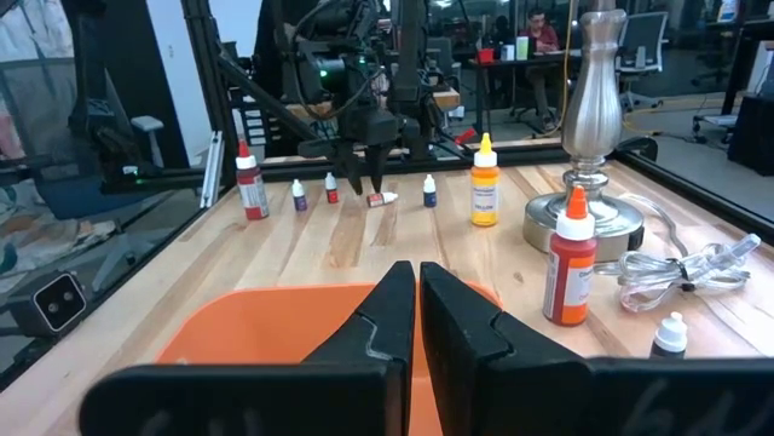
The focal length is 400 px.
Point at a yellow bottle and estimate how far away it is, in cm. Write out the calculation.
Location: (485, 171)
Endpoints: (485, 133), (485, 225)
Apparent size = 225 - 133 = 92 px
Real size ~ 11.8 cm
Distance from the camera = focal length * real size / apparent size = 400 * 11.8 / 92 = 51.3 cm
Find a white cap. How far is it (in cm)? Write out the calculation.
Location: (670, 339)
Endpoints: (666, 350), (681, 319)
Apparent size = sqrt((681 - 666)**2 + (350 - 319)**2) = 34 px
Real size ~ 2.5 cm
Distance from the camera = focal length * real size / apparent size = 400 * 2.5 / 34 = 29.4 cm
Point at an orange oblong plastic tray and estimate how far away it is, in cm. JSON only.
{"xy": [240, 332], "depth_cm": 27.8}
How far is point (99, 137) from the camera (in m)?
0.734
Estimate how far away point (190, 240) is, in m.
0.555
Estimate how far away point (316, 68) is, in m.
0.482
